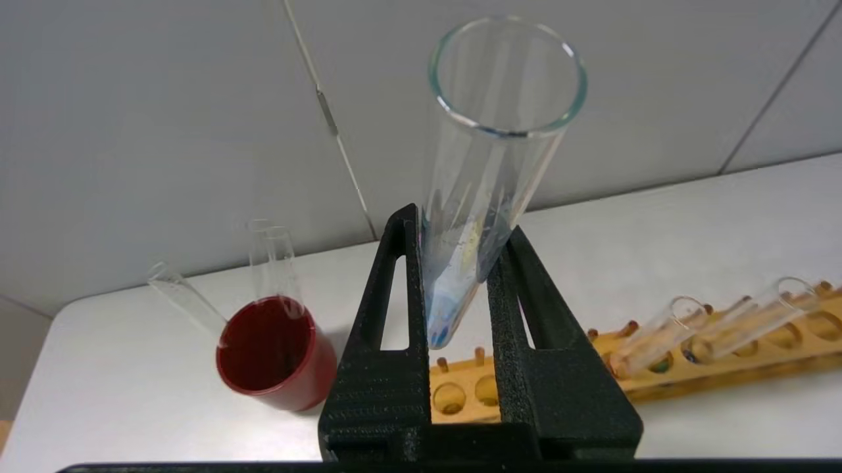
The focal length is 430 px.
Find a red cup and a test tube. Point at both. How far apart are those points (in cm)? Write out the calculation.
Red cup: at (276, 359), depth: about 39.9 cm
Test tube: at (761, 314), depth: about 29.9 cm
Difference across the image: about 38.3 cm
Depth difference = 39.9 - 29.9 = 10.0 cm
Straight-line distance = sqrt(difference across the image^2 + depth difference^2) = sqrt(38.3^2 + 10.0^2) = 39.6 cm
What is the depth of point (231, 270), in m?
0.511
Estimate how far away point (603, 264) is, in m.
0.440
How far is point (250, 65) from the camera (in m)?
0.307
